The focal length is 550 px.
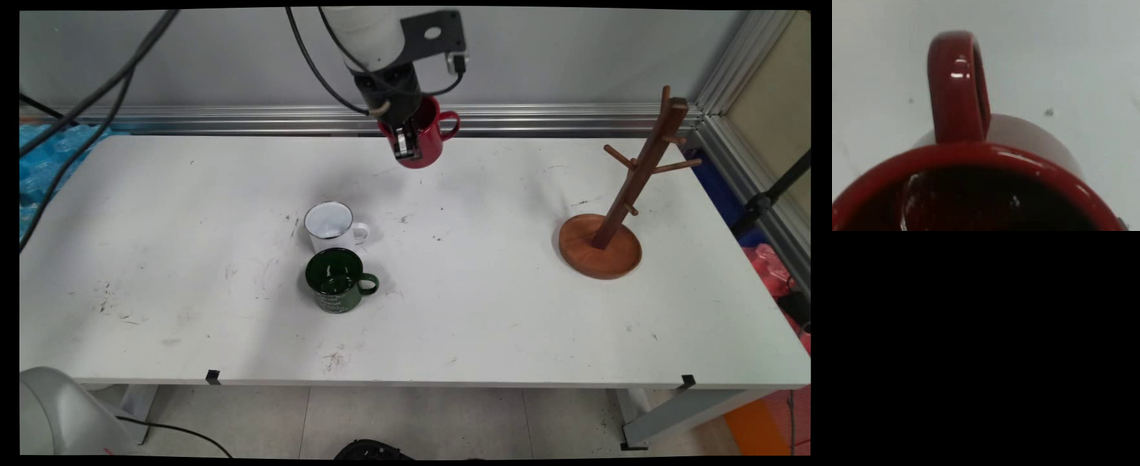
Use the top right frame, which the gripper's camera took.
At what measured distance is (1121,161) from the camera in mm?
380

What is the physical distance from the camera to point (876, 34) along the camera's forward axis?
1.442 ft

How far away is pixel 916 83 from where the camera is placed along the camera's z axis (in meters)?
0.427

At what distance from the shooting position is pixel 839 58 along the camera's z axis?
447 millimetres

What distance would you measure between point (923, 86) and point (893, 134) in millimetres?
44

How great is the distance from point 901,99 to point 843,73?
0.053 meters

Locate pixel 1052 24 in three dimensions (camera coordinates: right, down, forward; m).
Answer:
(0.048, -0.066, 0.401)

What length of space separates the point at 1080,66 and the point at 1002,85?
6.0 centimetres

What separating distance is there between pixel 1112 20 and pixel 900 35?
162 millimetres

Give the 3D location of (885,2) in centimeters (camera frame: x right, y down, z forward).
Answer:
(-7.8, -8.8, 43.9)

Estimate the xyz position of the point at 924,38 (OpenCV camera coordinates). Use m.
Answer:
(-0.047, -0.059, 0.428)

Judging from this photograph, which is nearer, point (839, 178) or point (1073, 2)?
point (1073, 2)

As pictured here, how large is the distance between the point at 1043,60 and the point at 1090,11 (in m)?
0.047

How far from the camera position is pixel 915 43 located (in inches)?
16.92

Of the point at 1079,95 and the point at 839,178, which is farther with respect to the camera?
the point at 839,178

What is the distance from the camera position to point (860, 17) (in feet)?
1.456

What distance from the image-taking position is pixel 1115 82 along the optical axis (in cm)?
38.5

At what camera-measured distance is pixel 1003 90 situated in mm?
408

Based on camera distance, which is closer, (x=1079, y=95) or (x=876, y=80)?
(x=1079, y=95)

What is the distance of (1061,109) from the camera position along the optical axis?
395 millimetres

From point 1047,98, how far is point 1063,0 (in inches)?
2.80
